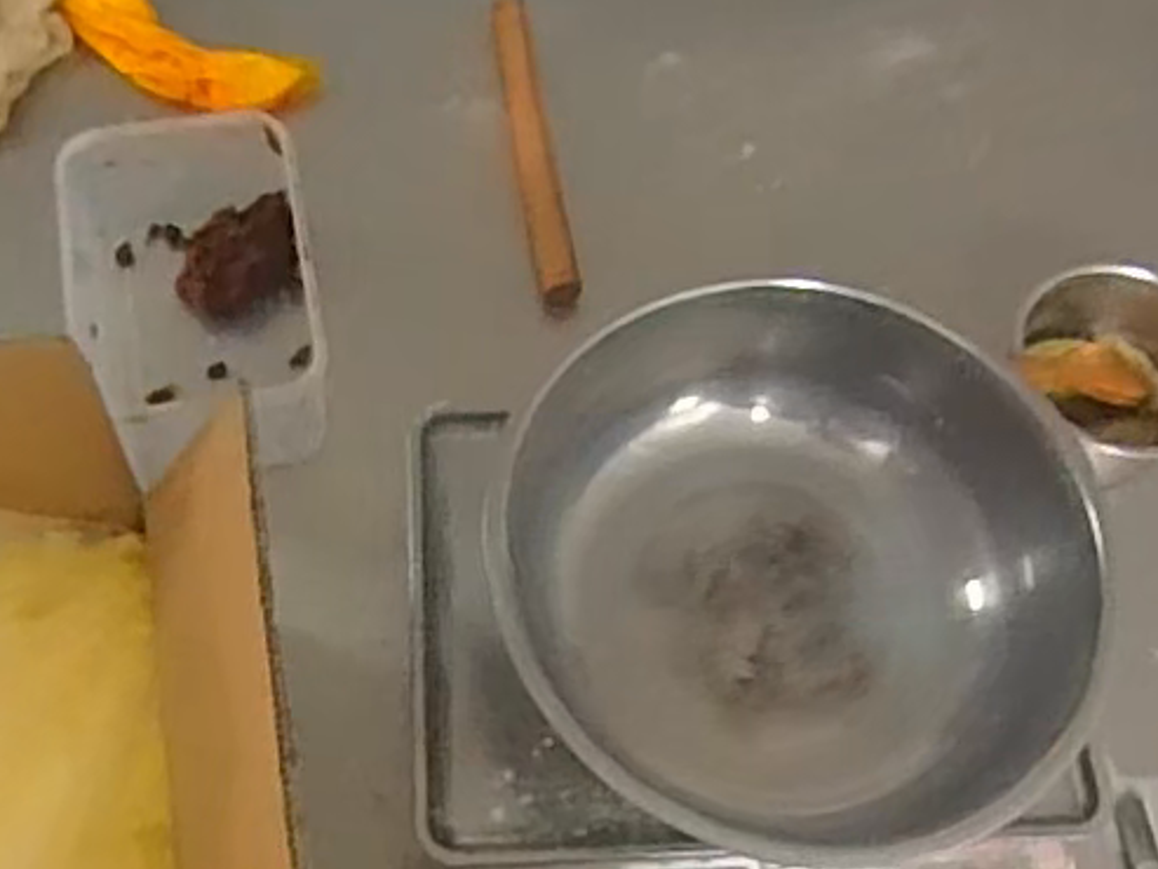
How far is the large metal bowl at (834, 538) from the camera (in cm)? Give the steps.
Opposite edges: (488, 569), (1106, 569)
Real size ≈ 29.6 cm
Size in the image = 1106 - 488 = 618 px
Focal length ≈ 1350 px
Distance = focal length · real size / size in the image = 1350 · 29.6 / 618 = 64.7 cm
